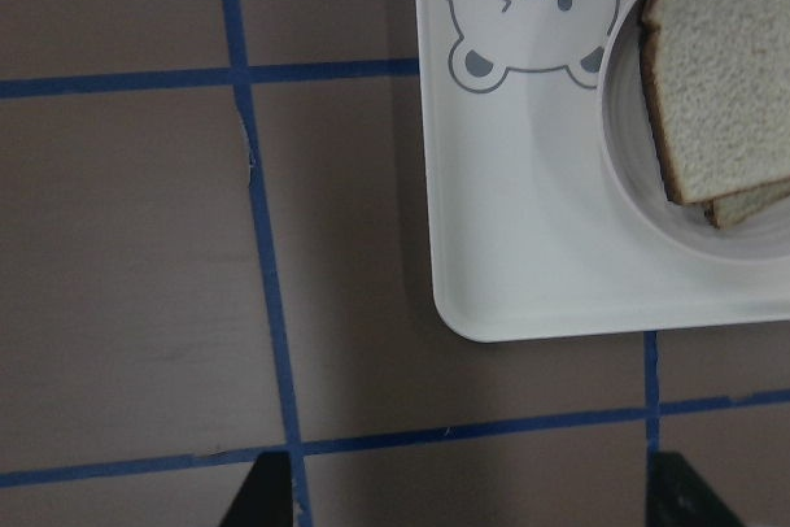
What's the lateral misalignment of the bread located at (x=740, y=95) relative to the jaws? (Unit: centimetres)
right: 17.6 centimeters
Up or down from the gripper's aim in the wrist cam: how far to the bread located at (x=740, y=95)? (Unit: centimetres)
up: 12.8 centimeters
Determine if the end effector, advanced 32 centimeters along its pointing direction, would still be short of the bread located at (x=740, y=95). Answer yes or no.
no
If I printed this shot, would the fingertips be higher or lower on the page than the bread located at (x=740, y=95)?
lower
